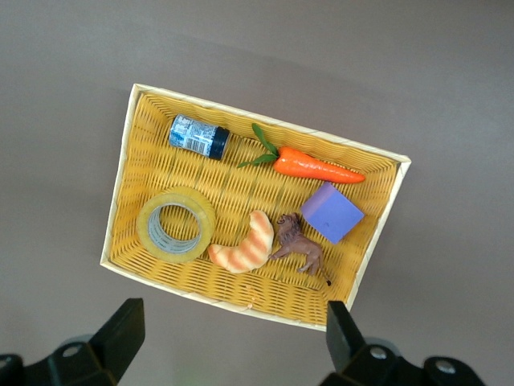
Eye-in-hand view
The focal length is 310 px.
how wide would u say the yellow basket @ x=271, y=293 is
(Unit: centimeters)
38.0 cm
how wide would u say the tape @ x=166, y=248 is
(Unit: centimeters)
11.8 cm
